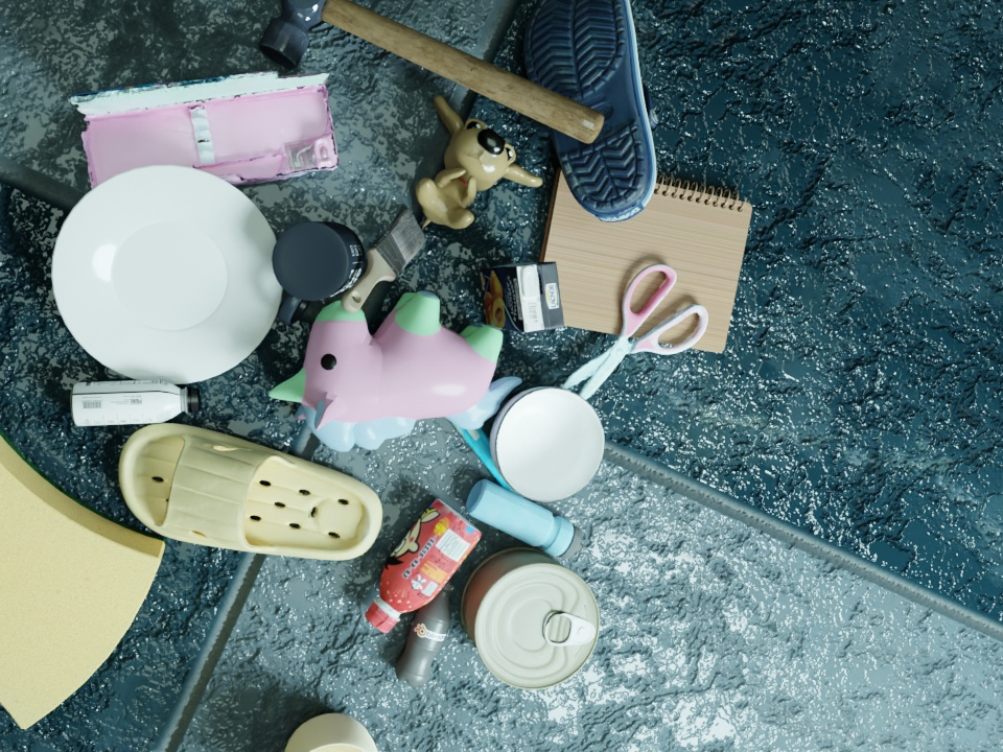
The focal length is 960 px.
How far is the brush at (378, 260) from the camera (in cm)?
90.3
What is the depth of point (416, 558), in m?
0.923
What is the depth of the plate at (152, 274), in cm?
89.6
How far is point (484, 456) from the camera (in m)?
0.974
